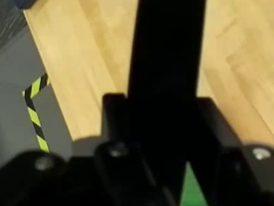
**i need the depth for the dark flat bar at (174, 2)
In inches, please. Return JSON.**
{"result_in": 5.9}

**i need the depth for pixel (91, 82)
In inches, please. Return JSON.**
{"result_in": 22.4}

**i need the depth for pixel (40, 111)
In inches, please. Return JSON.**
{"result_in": 91.1}

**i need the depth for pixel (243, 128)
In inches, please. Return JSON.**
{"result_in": 17.8}

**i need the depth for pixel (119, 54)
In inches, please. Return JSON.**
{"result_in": 21.1}

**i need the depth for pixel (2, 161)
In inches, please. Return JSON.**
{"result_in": 101.5}

